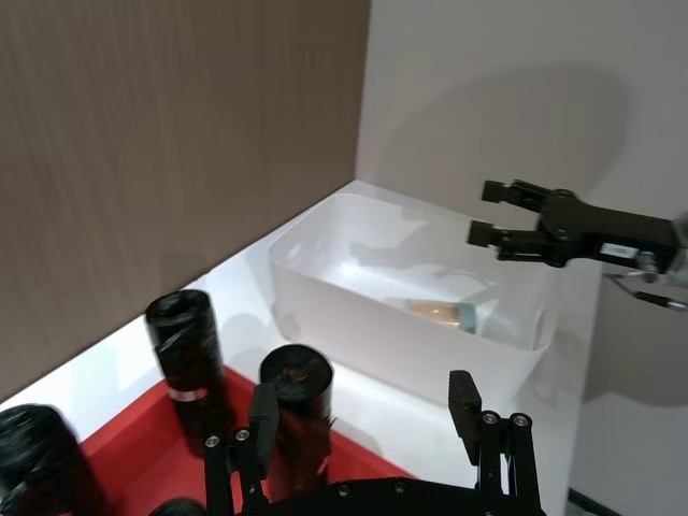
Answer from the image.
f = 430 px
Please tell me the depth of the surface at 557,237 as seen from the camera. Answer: Approximately 0.308 m
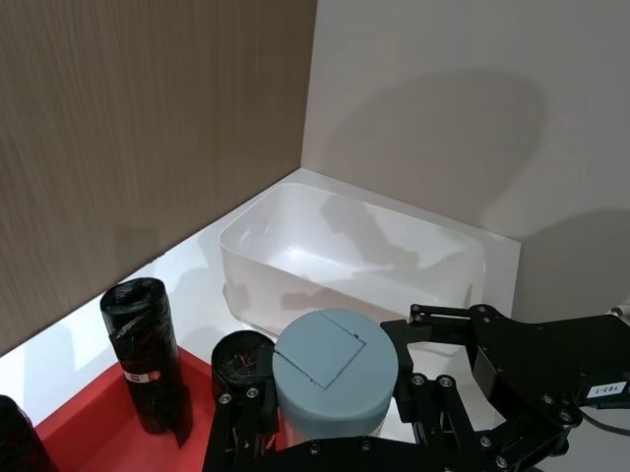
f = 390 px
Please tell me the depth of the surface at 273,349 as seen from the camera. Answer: Approximately 0.176 m
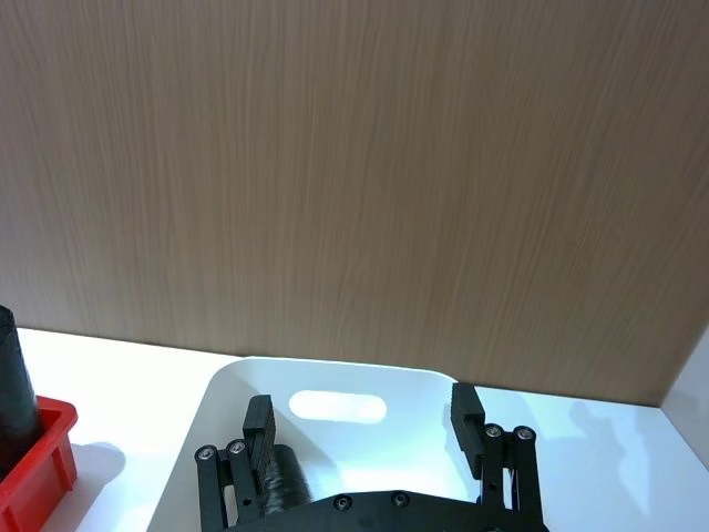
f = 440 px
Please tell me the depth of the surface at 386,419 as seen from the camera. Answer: Approximately 0.344 m
